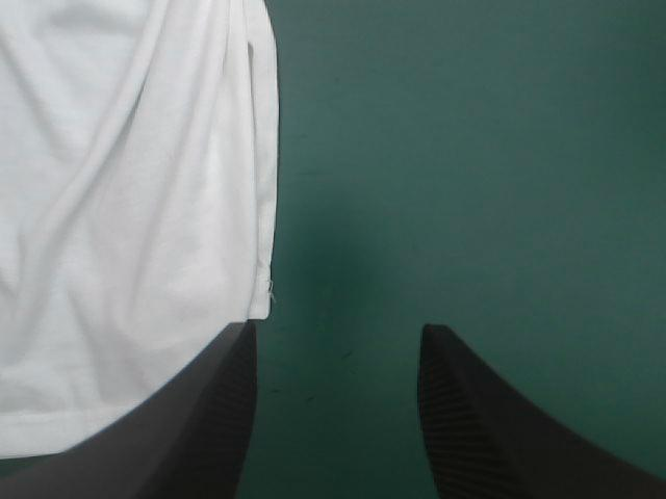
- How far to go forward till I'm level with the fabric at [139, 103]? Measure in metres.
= 0.184
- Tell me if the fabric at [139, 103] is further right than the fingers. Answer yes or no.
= No.
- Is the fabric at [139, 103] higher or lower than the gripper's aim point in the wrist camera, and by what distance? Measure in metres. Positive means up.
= 0.036
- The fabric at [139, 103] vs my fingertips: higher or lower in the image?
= Higher.
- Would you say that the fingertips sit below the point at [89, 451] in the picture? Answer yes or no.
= No.
